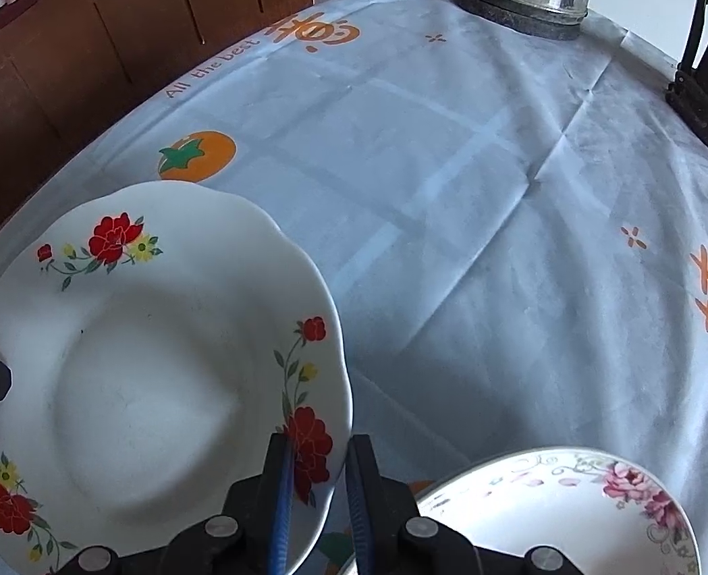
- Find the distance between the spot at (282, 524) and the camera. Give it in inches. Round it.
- 3 inches
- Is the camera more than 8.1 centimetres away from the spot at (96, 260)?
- Yes
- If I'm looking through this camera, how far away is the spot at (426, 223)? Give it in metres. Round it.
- 0.23 metres
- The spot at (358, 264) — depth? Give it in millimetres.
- 213 millimetres
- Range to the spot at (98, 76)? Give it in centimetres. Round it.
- 136 centimetres
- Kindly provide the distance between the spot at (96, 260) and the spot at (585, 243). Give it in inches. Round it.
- 10 inches
